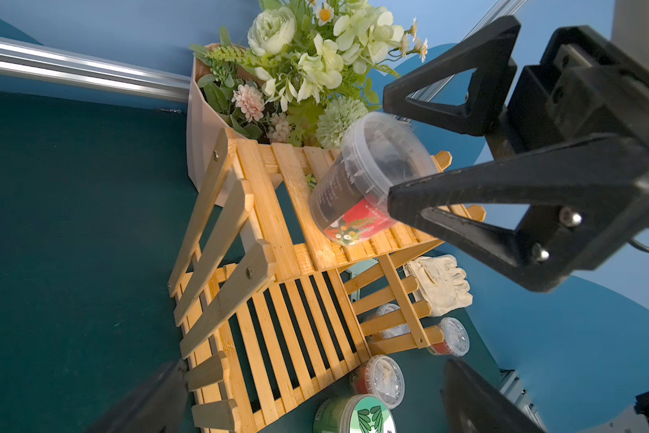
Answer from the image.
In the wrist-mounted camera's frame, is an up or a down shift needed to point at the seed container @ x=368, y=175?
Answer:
up
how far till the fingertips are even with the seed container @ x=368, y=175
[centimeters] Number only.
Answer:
7.0
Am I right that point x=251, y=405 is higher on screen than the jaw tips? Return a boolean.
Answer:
false
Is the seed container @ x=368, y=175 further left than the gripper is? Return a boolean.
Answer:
false
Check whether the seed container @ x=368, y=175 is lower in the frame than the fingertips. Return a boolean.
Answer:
false
